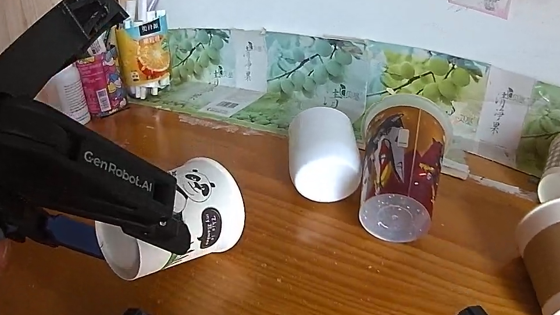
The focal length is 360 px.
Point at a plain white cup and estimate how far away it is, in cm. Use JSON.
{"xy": [324, 149], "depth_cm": 29.9}
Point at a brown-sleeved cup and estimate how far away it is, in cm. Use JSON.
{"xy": [556, 240], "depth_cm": 20.9}
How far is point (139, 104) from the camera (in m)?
0.52
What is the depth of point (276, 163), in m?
0.37
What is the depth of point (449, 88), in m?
0.40
